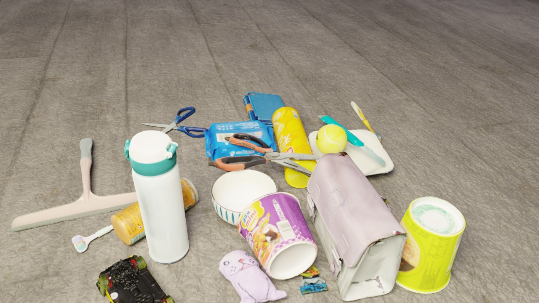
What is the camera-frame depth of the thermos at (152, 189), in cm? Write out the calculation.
Edge pixels: (145, 130), (177, 261)
Actual size across the view: about 20.2 cm
Size in the image = sqrt((177 - 145)^2 + (261 - 130)^2) = 135 px
Focal length: about 390 px
Depth = focal length * actual size / size in the image = 390 * 20.2 / 135 = 58.4 cm
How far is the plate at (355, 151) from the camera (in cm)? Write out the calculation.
Edge pixels: (308, 134), (393, 169)
Actual size across the view: about 20.1 cm
Size in the image = sqrt((393 - 308)^2 + (169 - 134)^2) = 92 px
Depth = focal length * actual size / size in the image = 390 * 20.1 / 92 = 85.2 cm
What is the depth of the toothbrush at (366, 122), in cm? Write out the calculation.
Edge pixels: (350, 101), (381, 141)
Actual size across the view: about 12.7 cm
Size in the image = sqrt((381 - 350)^2 + (141 - 101)^2) = 51 px
Depth = focal length * actual size / size in the image = 390 * 12.7 / 51 = 97.1 cm
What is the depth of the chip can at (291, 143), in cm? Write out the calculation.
Edge pixels: (285, 106), (304, 187)
Actual size across the view: about 18.2 cm
Size in the image = sqrt((304 - 285)^2 + (187 - 106)^2) = 83 px
Depth = focal length * actual size / size in the image = 390 * 18.2 / 83 = 85.5 cm
